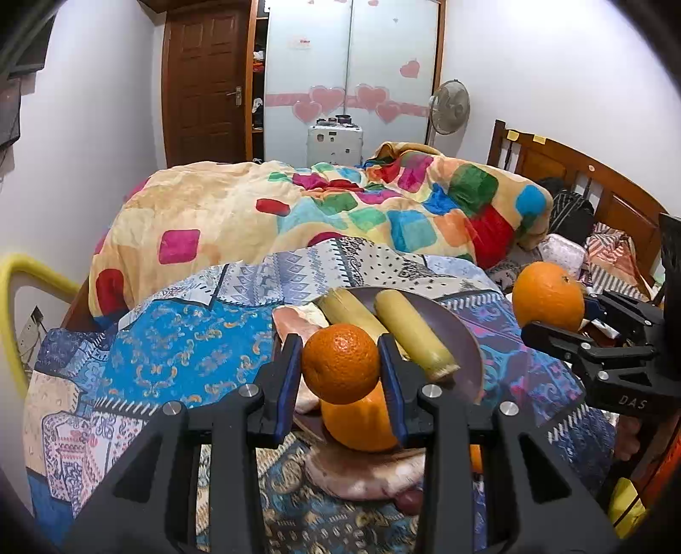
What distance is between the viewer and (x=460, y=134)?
164.1 cm

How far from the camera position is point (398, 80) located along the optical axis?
5.376ft

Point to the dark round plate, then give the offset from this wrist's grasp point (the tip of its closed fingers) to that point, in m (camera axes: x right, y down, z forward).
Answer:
[463, 336], offset (0.125, 0.028, 0.110)

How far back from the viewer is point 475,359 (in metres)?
0.215

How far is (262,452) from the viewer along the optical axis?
0.526 feet

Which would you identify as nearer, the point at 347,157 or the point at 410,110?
the point at 347,157

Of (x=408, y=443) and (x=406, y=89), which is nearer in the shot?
(x=408, y=443)

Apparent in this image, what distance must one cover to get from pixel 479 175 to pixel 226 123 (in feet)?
7.564

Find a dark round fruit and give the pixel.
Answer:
(410, 501)

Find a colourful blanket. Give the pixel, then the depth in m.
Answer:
[340, 212], 0.607 m

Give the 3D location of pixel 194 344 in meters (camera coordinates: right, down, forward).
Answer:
(-0.154, 0.072, 0.236)

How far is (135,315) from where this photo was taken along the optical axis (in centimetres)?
34.1

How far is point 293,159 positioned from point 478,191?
158.4 centimetres

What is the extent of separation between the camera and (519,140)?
3.700 ft

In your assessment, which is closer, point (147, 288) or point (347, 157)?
point (147, 288)

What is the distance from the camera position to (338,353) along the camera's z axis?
0.100 metres

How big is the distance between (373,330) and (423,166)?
2.468 ft

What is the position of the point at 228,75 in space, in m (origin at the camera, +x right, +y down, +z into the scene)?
(-1.039, -1.833, 1.710)

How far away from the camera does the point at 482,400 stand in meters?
0.199

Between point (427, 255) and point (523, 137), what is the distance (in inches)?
50.83

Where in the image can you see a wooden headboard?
(574, 179)
